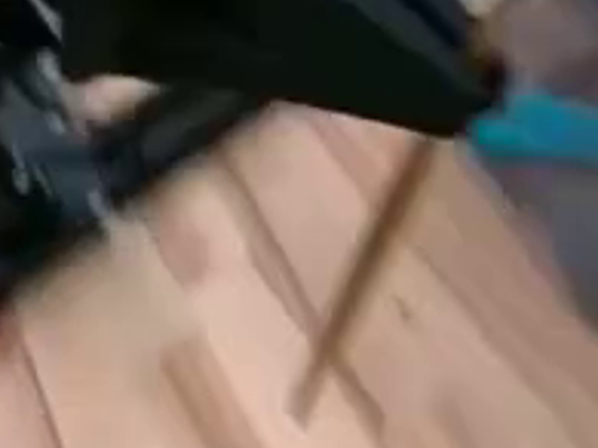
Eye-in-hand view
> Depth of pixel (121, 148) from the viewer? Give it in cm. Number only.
64.2
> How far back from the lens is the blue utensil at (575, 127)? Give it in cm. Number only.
51.0
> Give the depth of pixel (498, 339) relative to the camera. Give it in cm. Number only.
44.6
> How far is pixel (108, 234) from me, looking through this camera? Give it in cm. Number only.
61.8
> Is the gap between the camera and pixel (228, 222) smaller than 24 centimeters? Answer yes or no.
no
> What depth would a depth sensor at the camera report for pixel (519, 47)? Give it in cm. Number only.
57.4
